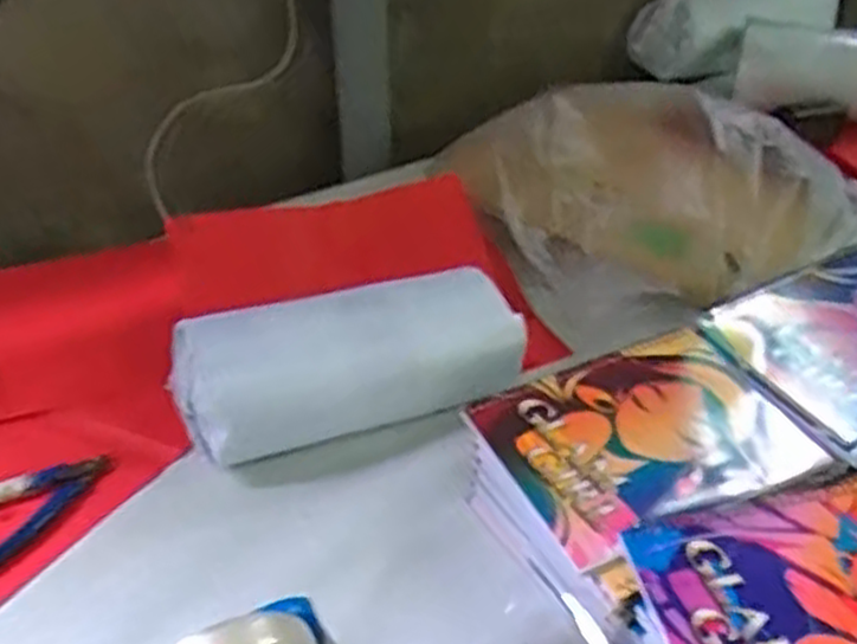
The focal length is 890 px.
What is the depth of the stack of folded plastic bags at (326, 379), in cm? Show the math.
Opposite edges: (174, 399), (525, 323)
True span ≈ 27.4 cm
Span in pixels = √((525 − 174)² + (399 − 323)²) = 359 px
Depth = focal length × true span / span in pixels = 890 × 27.4 / 359 = 67.9 cm
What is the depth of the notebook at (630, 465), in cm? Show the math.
Opposite edges: (467, 410), (835, 467)
True span ≈ 25.1 cm
Span in pixels = √((835 − 467)² + (467 − 410)²) = 372 px
Depth = focal length × true span / span in pixels = 890 × 25.1 / 372 = 60.1 cm
